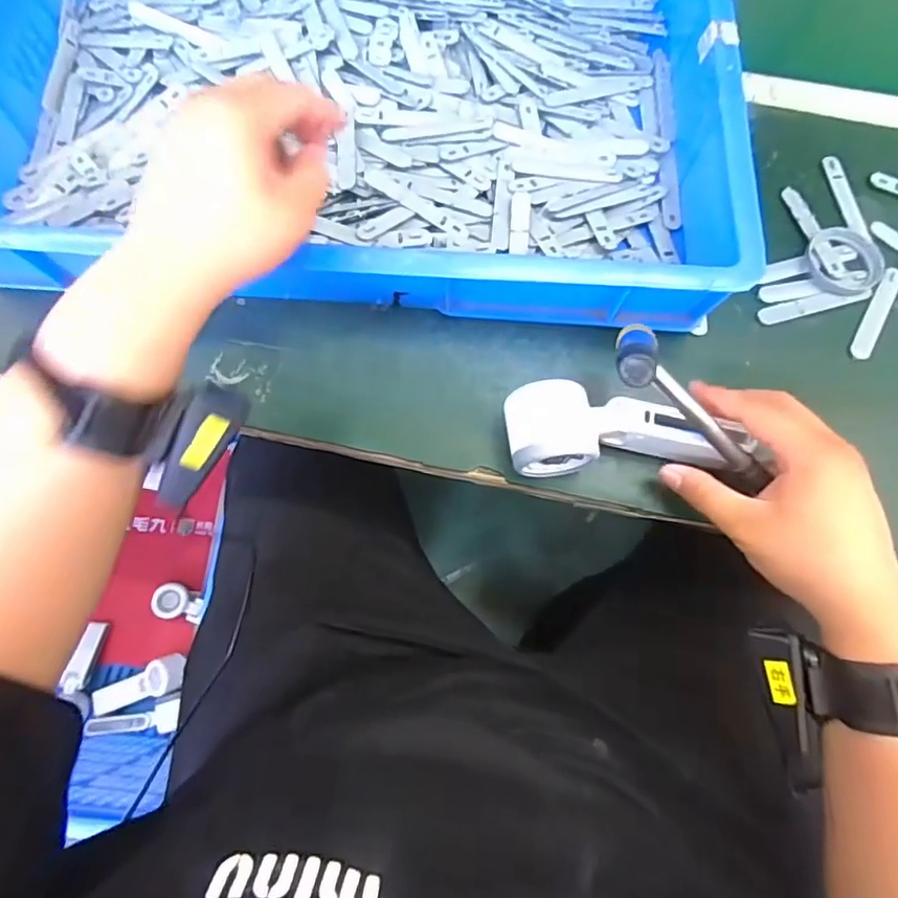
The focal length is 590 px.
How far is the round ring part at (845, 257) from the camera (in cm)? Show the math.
Edge pixels: (805, 260), (884, 261)
Real size ≈ 6.5 cm
Size in pixels = √((884 − 805)² + (261 − 260)²) = 79 px
Distance = focal length × real size ÷ size in pixels = 590 × 6.5 ÷ 79 = 48.5 cm
